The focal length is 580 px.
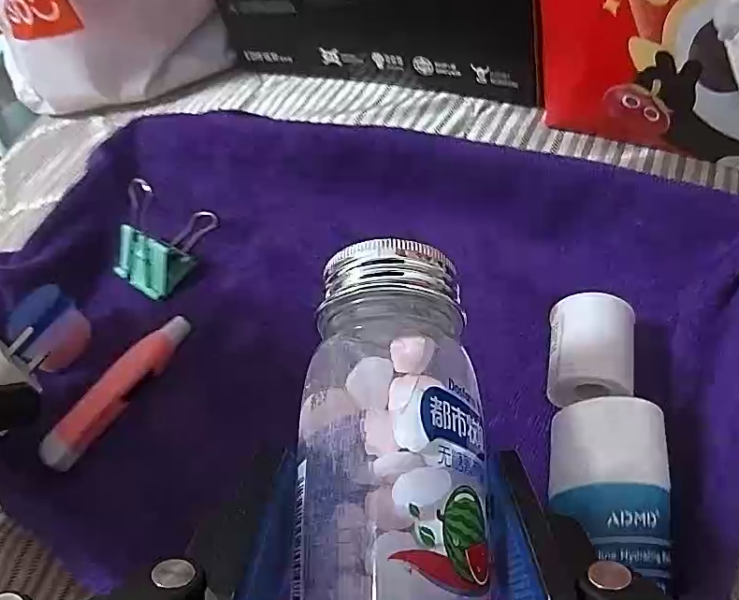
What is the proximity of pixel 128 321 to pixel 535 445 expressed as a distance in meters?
0.191

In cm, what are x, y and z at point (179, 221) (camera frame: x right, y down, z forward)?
(-10.1, -4.2, 29.2)

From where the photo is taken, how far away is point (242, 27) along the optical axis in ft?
1.132

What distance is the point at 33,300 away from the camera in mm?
238

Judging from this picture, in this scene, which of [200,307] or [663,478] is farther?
[200,307]

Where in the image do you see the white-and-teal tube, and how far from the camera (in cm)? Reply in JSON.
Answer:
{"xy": [610, 478], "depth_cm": 13.7}

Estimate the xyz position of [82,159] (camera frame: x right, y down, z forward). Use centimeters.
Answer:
(-21.2, -10.5, 37.9)

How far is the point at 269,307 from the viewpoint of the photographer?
243 millimetres

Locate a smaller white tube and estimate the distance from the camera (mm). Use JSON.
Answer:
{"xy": [591, 345], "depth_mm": 169}

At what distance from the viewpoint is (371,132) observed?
24.4cm

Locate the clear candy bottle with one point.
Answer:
[390, 459]

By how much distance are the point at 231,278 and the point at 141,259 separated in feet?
0.160

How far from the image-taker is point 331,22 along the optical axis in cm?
30.9

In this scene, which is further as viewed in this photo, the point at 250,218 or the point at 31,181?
the point at 31,181

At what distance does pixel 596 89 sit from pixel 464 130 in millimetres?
76

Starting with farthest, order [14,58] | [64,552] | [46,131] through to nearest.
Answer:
[46,131] > [14,58] > [64,552]

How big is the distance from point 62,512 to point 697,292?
25.9 cm

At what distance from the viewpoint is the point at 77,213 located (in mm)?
284

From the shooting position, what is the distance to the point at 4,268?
25.5cm

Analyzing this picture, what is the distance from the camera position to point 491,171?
223 millimetres
